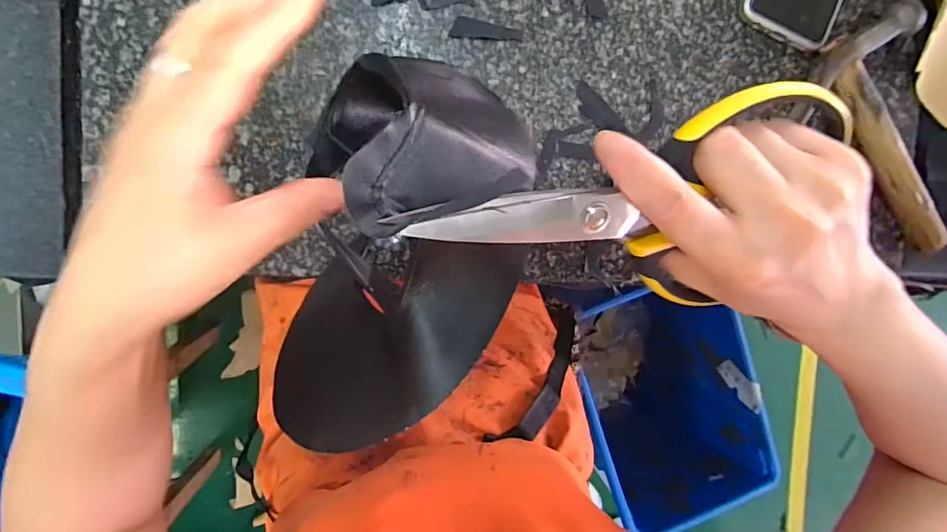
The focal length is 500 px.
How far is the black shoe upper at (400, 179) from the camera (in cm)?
22.3
